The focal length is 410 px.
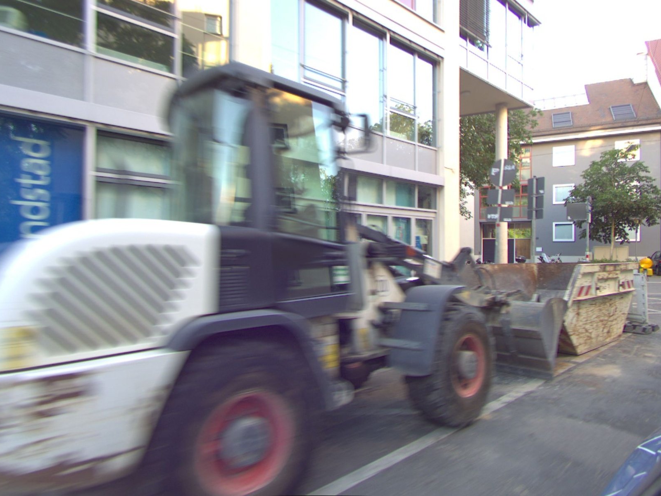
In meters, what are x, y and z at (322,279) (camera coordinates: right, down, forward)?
(-0.07, 0.24, 3.22)

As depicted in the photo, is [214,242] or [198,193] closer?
[214,242]

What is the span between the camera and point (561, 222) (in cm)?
3624

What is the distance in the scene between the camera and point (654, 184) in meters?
25.7

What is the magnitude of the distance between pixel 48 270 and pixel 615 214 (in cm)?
3069

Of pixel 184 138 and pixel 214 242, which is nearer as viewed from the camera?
pixel 214 242

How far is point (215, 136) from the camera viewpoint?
2681 millimetres

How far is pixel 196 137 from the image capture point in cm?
314

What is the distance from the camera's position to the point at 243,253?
2.35 meters

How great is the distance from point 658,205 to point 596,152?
7243 millimetres

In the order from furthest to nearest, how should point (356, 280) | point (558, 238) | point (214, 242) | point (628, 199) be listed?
1. point (558, 238)
2. point (628, 199)
3. point (356, 280)
4. point (214, 242)

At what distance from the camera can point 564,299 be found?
4983mm

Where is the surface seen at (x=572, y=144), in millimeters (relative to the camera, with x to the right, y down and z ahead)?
(18869, -7827, 32564)

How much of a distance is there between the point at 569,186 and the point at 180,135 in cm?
3607

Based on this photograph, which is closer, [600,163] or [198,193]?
[198,193]

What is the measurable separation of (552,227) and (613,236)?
4746 mm

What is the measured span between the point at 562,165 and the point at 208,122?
3613cm

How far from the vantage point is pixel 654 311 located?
384 inches

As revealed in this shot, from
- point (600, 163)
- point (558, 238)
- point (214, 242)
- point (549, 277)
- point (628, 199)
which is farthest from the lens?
point (558, 238)

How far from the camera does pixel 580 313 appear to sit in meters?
5.83

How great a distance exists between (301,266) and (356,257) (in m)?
1.18

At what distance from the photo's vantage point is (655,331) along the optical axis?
744 centimetres

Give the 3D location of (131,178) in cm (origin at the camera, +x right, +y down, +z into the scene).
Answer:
(-132, -44, 266)
